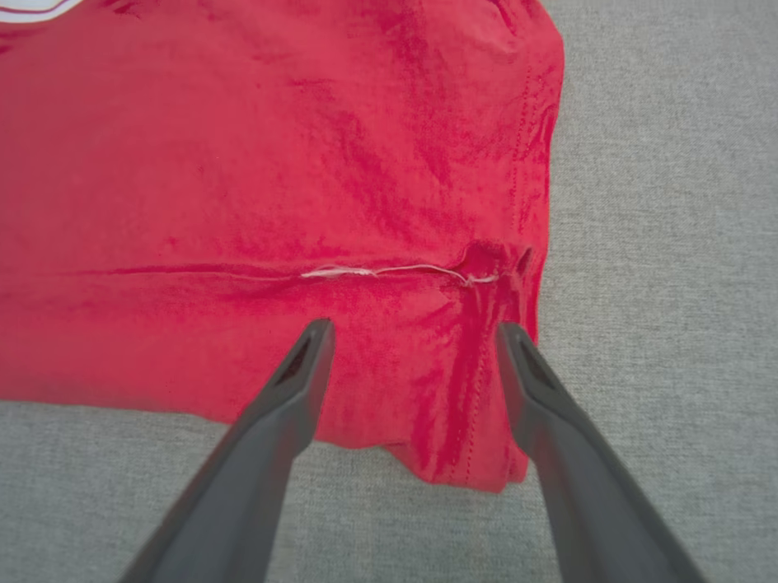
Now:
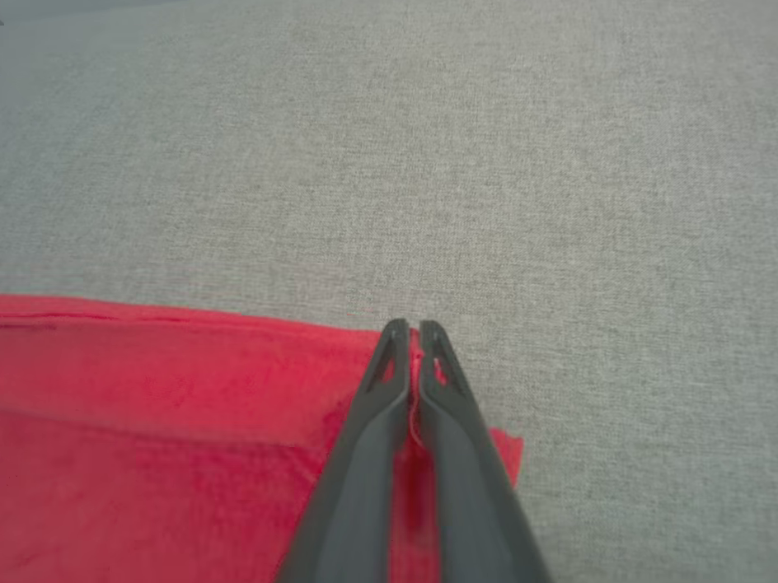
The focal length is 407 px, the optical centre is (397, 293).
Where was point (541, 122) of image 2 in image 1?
[596, 29]
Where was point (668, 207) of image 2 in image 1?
[721, 94]
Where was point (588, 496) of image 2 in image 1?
[684, 328]
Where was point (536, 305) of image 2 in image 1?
[616, 176]
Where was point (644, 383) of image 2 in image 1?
[720, 234]
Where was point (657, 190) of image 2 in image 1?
[709, 81]
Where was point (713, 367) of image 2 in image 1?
[777, 219]
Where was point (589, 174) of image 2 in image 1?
[647, 69]
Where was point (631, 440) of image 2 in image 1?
[716, 281]
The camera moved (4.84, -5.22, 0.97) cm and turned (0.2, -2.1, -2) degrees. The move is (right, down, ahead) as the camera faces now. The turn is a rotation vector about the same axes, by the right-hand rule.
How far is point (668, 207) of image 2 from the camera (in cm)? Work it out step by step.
In image 1: (721, 94)
Lens distortion: too large to triangulate
Depth by eye ≈ 17.4 cm
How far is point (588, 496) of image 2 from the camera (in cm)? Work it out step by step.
In image 1: (684, 328)
Lens distortion: small
Corrected for the turn = (684, 328) rotated by (-0.2, 2.1, 2) degrees = (706, 341)
Disparity in y = 341 - 496 = -155 px
Pixels from centre = 341 - 293 = 48 px
Depth = (focal length · move down - pixels from centre · move ahead) / disparity = (407 · (-5.22) - 48 · 0.97) / (-155) = (-2124.54 - 46.56) / (-155) = -2171.1 / (-155) = 14.0 cm
